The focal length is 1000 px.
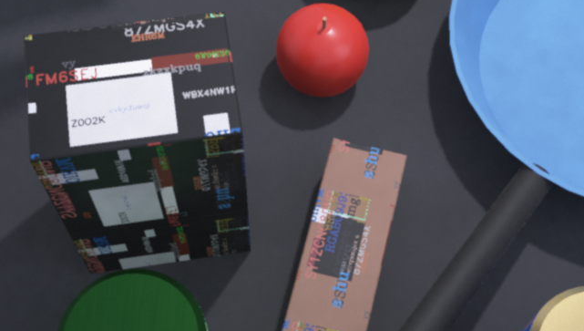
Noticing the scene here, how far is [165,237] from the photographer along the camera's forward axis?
22.80 inches

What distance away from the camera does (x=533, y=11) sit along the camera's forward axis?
2.282 ft

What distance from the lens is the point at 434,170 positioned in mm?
649

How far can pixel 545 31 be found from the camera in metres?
0.689

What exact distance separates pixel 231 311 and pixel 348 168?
0.112 meters

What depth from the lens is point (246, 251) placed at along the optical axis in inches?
24.48

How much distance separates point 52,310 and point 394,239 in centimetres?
21.5

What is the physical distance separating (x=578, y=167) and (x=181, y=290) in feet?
0.949

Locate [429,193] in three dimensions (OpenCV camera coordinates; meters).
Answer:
(0.089, 0.018, 0.642)

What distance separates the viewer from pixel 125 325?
0.491 m

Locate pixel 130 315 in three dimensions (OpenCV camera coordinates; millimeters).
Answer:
(-79, 74, 493)

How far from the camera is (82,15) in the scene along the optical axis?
69.3 cm

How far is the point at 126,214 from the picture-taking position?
0.539 m

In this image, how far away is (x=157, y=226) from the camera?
22.11 inches

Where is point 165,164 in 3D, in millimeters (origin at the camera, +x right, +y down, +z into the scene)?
(-62, 0, 490)

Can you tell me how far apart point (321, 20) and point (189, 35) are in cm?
15.5
